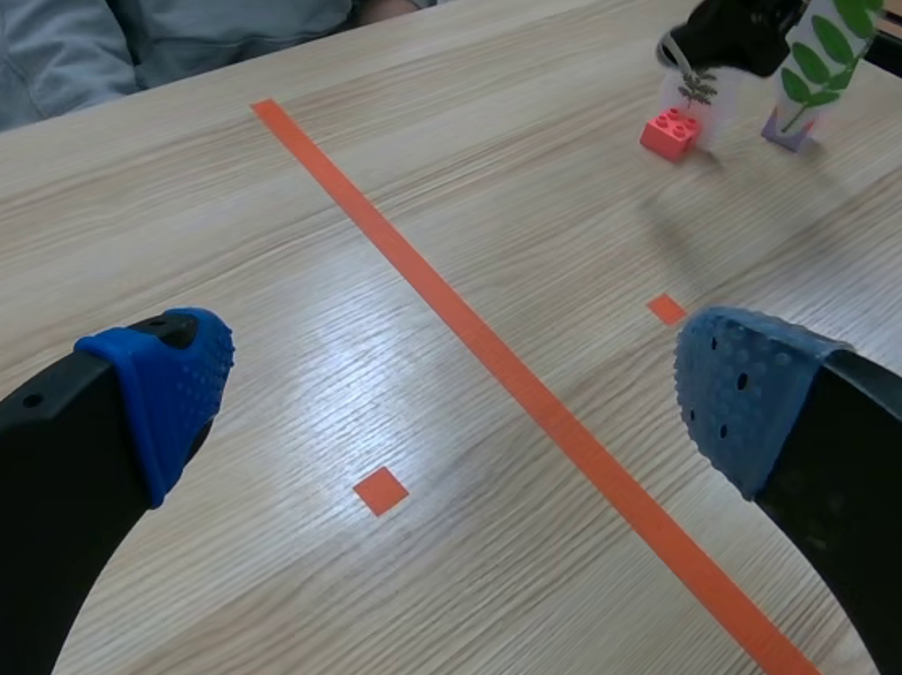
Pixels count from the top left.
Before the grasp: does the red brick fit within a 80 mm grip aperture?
yes

